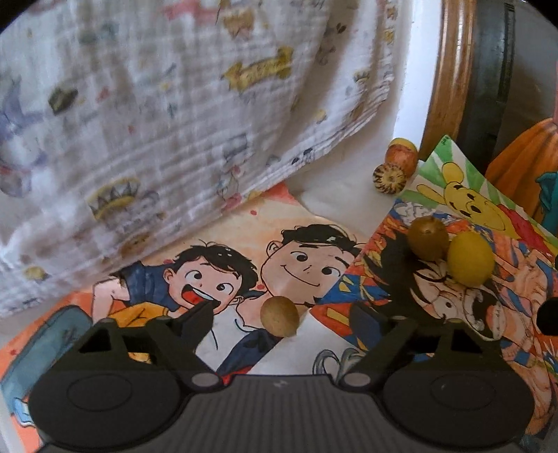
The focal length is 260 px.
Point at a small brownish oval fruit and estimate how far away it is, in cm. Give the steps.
Location: (279, 316)
Opposite edges: (280, 296), (280, 337)
Apparent size = 337 - 296 = 41 px
Real size: about 2.9 cm
Distance = focal length * real size / apparent size = 260 * 2.9 / 41 = 18.4 cm
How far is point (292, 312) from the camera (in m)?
0.175
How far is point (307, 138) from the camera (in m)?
0.270
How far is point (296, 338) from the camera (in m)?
0.170
